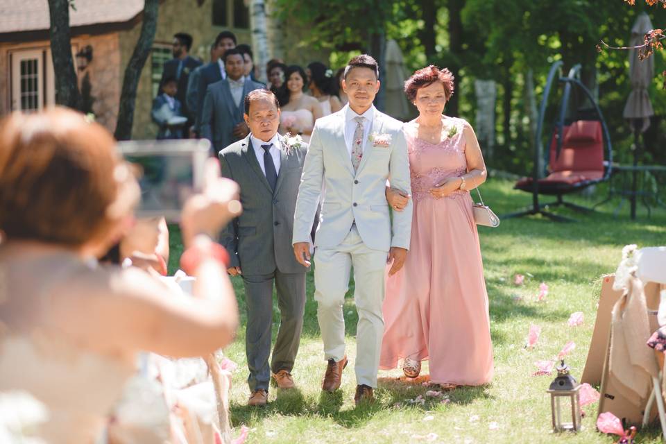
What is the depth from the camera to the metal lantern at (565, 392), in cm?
491.0
